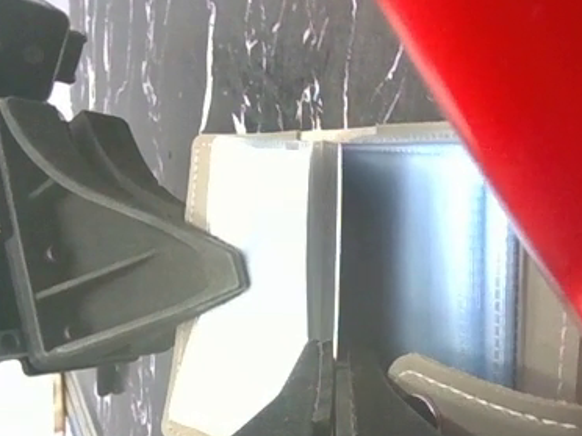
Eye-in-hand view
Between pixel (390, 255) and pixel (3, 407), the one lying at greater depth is pixel (3, 407).
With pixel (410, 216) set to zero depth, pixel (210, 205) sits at three inches.
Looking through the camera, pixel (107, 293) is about nine inches away.
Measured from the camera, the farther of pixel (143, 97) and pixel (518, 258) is pixel (143, 97).
